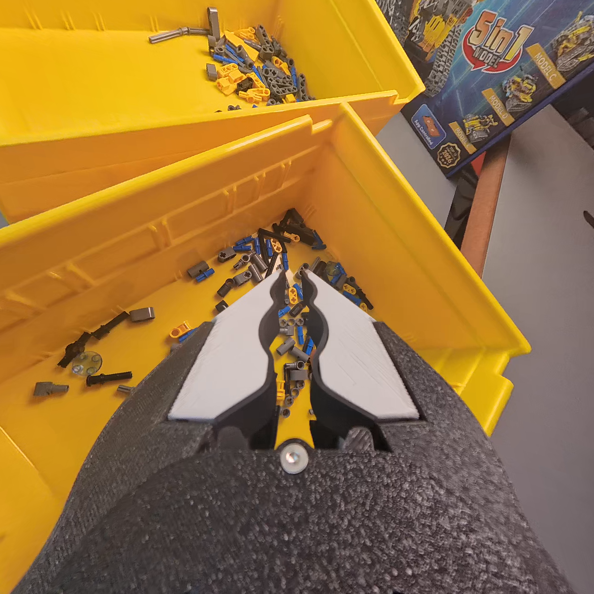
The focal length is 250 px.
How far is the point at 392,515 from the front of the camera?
0.04m

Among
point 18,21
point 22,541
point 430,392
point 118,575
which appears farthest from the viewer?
point 18,21

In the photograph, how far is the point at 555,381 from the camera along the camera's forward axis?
9.54 inches

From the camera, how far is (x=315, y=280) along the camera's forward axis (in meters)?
0.12

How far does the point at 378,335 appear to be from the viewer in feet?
0.29

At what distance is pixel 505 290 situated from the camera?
242mm

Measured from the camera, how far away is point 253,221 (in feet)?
0.68

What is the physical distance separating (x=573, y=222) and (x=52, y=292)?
1.746ft

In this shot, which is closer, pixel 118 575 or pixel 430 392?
pixel 118 575

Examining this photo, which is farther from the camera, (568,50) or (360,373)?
(568,50)

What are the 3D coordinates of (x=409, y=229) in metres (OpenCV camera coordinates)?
(0.081, -0.049, 0.181)

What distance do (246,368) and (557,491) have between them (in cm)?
31.4

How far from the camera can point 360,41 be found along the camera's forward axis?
0.730 ft

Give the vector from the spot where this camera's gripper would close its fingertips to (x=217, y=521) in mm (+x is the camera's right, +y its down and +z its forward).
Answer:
(-14, 53, -110)

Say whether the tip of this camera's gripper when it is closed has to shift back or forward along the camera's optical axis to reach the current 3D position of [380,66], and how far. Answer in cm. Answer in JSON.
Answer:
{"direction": "forward", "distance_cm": 6.5}

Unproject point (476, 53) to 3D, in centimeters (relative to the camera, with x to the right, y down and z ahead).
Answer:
(19.0, -25.8, 26.5)

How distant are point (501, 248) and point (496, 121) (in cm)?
15.2

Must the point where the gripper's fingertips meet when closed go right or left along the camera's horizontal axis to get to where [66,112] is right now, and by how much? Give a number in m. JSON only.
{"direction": "left", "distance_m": 0.183}

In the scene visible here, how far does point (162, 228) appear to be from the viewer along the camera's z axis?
138 millimetres

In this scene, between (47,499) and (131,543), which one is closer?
(131,543)

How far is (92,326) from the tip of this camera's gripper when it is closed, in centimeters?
14.1

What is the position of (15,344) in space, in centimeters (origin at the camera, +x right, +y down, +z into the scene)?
(-14.8, 2.5, 13.1)

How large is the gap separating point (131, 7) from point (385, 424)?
371 millimetres

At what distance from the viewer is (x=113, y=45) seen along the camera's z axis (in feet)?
0.74

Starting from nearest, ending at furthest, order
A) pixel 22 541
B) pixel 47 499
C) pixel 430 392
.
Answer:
pixel 430 392
pixel 22 541
pixel 47 499

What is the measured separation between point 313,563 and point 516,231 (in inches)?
13.85

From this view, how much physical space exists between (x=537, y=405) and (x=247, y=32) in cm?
48.1
